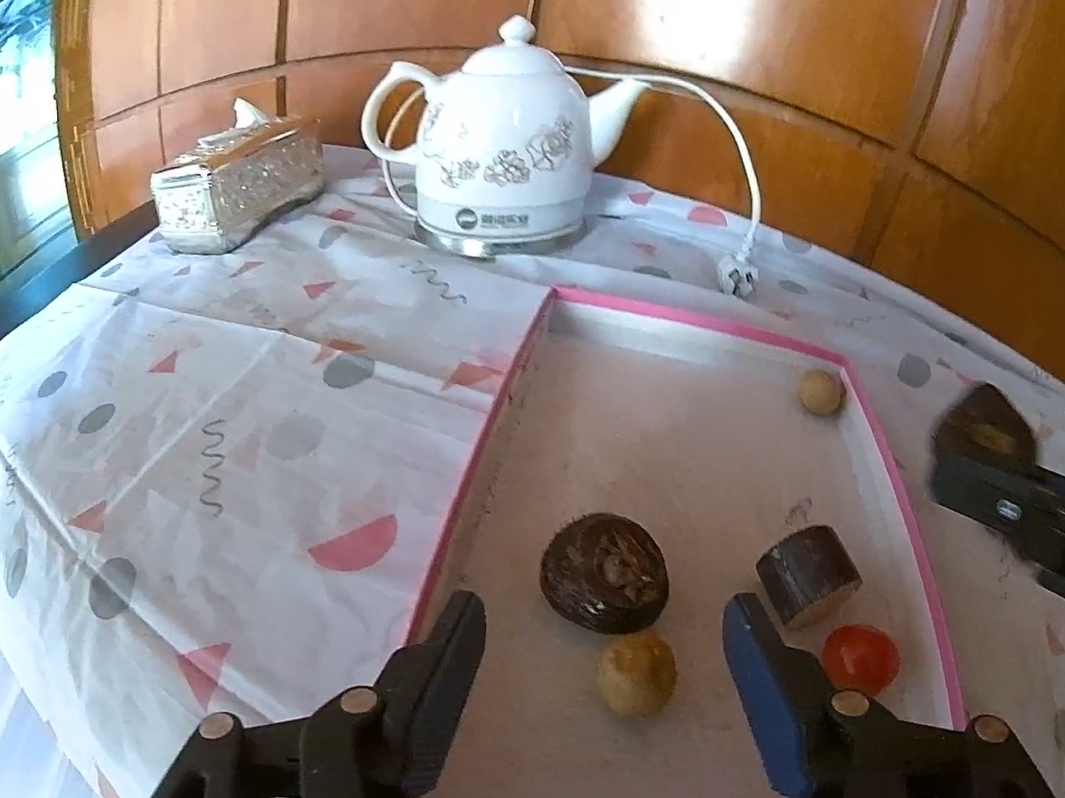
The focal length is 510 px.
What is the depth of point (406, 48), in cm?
39.8
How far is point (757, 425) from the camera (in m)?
0.263
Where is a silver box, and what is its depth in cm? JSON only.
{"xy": [240, 178], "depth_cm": 32.2}
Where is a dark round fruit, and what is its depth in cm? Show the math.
Pixel: (604, 570)
Edges: (549, 544), (666, 603)
Apparent size = √((666 − 549)² + (603 − 544)²) = 131 px
True size ≈ 4.3 cm
Distance = focal length × true size ÷ apparent size = 510 × 4.3 ÷ 131 = 16.7 cm
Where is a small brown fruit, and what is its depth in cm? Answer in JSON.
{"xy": [636, 668], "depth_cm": 14.1}
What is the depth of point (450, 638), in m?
0.094
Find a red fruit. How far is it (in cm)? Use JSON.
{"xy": [861, 656], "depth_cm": 15.2}
